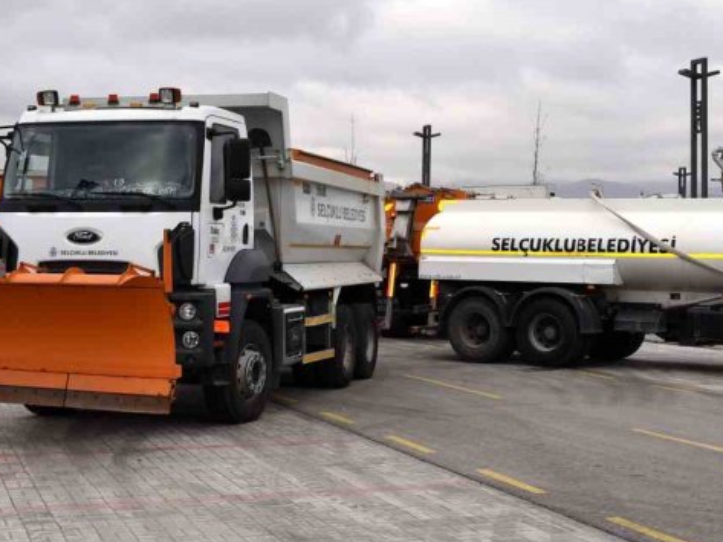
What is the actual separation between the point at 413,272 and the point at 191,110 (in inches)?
475

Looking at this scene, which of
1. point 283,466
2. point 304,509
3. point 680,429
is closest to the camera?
point 304,509

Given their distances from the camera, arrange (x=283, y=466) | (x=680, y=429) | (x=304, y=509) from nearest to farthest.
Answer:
1. (x=304, y=509)
2. (x=283, y=466)
3. (x=680, y=429)

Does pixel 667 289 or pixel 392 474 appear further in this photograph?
pixel 667 289

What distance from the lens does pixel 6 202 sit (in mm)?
10722

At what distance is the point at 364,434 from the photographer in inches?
442

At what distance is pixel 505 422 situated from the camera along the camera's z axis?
12.2 meters

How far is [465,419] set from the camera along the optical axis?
12365 mm

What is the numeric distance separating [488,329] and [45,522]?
12004mm

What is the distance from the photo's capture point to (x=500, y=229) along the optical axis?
18.9m

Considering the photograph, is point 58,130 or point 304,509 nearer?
point 304,509

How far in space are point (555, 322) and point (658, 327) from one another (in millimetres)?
1482

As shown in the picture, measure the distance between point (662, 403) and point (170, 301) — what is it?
22.4 ft

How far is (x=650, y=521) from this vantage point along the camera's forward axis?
7.85 m

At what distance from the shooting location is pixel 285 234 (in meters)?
12.7

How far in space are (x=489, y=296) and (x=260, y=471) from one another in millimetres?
9986

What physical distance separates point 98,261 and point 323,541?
4.18 metres

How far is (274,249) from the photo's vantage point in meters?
12.6

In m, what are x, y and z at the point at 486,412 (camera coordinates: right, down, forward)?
(1.34, 1.53, 12.88)

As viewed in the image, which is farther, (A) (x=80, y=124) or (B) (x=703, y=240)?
(B) (x=703, y=240)

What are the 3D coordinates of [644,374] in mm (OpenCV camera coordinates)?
(4119, 1517, 17581)

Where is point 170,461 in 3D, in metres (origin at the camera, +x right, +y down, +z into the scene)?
(-1.54, 1.54, 9.54)

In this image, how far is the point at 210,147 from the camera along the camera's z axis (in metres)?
10.7
